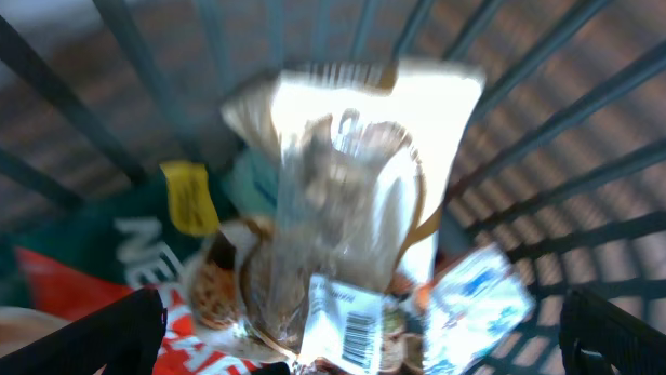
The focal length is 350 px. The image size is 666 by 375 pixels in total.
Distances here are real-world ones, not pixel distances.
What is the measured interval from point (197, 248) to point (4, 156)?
0.101 meters

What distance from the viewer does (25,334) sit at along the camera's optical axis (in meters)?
0.134

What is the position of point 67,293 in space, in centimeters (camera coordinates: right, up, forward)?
(-12.0, -4.8, 15.6)

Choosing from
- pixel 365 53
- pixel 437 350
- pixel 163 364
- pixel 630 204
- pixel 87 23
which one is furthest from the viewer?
pixel 365 53

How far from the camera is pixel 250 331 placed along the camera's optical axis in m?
0.155

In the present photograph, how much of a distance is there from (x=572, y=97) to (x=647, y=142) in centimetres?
3.6

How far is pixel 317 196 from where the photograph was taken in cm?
16.8

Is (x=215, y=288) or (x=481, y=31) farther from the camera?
(x=481, y=31)

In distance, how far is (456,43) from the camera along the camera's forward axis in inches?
8.06

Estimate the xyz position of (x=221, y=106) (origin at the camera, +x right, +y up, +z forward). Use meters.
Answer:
(-0.069, 0.050, 0.215)

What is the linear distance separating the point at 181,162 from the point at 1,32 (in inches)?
4.98

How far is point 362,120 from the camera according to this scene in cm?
16.9

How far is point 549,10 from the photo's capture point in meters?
0.157

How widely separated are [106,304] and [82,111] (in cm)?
9.0

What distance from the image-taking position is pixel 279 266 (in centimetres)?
16.0

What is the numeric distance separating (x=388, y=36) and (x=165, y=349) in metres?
0.220

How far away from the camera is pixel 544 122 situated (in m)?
0.189

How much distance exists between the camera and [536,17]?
0.163 metres

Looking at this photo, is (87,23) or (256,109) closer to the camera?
(87,23)

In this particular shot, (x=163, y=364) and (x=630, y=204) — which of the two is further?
(x=630, y=204)

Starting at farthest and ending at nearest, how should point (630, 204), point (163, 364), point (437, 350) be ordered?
point (437, 350) > point (630, 204) > point (163, 364)

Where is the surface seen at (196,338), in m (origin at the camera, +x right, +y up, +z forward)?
(-0.063, -0.070, 0.161)
